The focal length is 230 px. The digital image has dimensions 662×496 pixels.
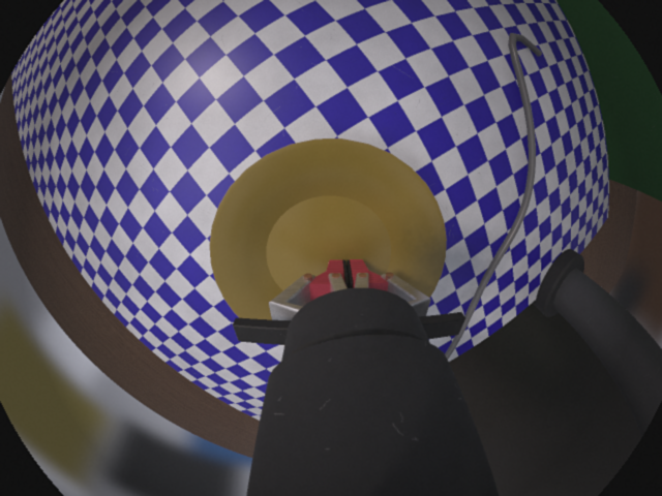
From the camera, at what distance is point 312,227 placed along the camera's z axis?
137 mm

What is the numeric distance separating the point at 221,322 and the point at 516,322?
63.6 cm

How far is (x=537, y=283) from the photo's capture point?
7.08 inches

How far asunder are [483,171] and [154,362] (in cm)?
273.6

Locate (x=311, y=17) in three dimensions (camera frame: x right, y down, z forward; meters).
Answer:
(-0.011, -0.136, 0.083)

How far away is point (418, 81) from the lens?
103 mm

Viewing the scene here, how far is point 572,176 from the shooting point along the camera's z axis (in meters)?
0.127

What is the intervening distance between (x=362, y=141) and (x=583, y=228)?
303mm

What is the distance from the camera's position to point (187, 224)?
5.29 inches

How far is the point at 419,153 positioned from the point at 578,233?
253mm

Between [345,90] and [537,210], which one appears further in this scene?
[537,210]

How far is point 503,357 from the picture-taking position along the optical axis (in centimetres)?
38.7

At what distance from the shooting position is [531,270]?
0.170 meters

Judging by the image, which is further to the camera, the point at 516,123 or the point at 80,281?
the point at 80,281

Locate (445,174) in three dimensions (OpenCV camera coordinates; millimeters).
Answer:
(74, -48, 129)

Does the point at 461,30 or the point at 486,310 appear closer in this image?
the point at 461,30

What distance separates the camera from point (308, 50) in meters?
0.094
